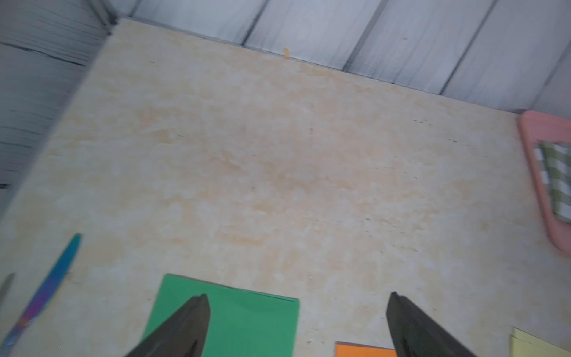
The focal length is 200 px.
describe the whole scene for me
The view looks down on a beige, marbled tabletop with grey corrugated panels along the back and left. A flat green rectangle, an orange piece and a pale yellow piece lie along the near edge, with a blue-purple pen-like item on the left and part of a pink tray holding checkered cloth on the right. Two dark, blurry gripper fingers poke in from the bottom.
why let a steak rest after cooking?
so it keeps more of its juices
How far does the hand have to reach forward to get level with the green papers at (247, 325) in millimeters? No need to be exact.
95
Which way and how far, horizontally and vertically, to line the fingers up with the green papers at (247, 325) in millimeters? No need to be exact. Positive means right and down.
-59, 180
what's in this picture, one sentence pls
A gripper's view of a mostly empty beige tabletop with a few flat coloured pieces near the bottom, a thin blue-purple item at left and a pink tray at the right edge.
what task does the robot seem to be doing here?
unclear, maybe sorting items by colour
